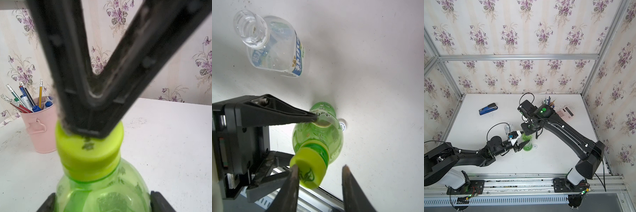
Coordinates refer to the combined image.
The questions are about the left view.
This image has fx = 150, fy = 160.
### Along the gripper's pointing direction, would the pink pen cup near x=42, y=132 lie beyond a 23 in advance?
no

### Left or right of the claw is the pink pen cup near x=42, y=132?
left

